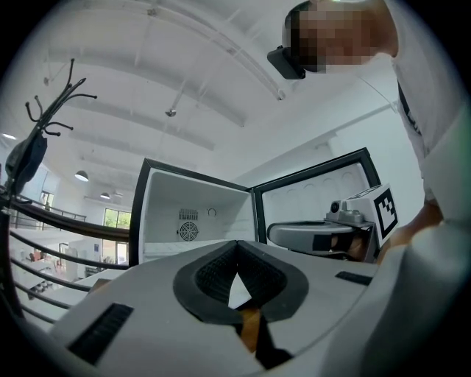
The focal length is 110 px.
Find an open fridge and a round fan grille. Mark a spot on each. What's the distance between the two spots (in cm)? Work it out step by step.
Open fridge: at (193, 214), depth ≈ 51.2 cm
Round fan grille: at (189, 231), depth ≈ 47.2 cm
Offset across the image ≈ 7.3 cm
Depth offset = 51.2 − 47.2 = 4.0 cm
Total distance = √(offset across the image² + depth offset²) = √(7.3² + 4.0²) = 8.3 cm
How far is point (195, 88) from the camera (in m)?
2.159
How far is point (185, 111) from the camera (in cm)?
267.5
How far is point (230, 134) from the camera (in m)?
3.685
